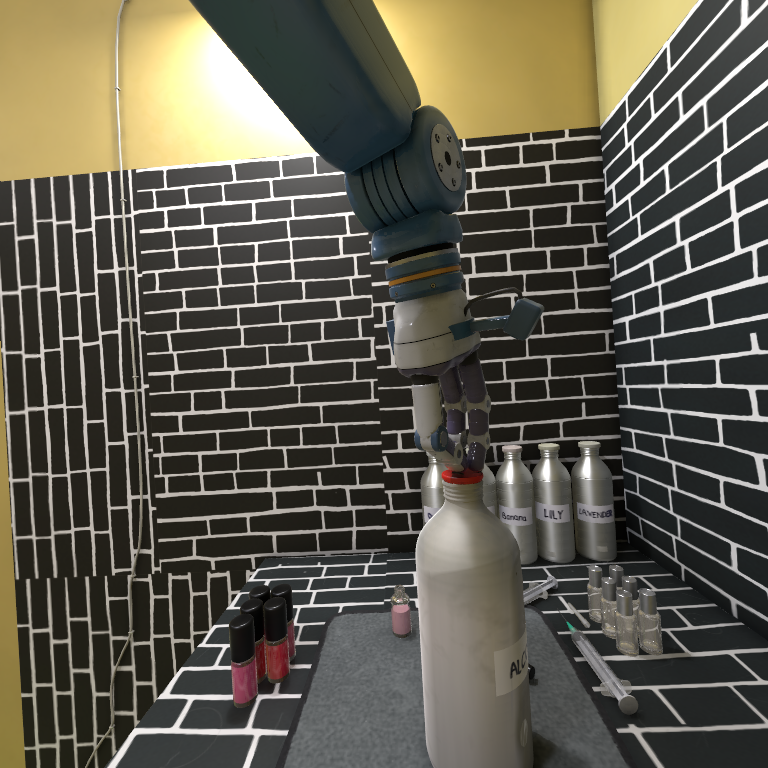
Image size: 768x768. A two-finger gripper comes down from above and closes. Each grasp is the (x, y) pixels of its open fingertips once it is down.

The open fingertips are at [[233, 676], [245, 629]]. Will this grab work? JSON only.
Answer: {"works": false, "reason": "blocked"}

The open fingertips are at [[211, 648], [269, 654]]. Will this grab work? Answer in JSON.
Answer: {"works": true}

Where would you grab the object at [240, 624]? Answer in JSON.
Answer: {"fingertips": [[219, 655], [265, 640]]}

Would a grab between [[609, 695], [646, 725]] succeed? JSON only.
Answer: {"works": false, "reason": "blocked"}

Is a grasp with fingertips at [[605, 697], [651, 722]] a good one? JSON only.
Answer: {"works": false, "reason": "blocked"}

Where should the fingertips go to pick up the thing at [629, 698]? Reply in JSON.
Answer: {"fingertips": [[600, 711], [654, 708]]}

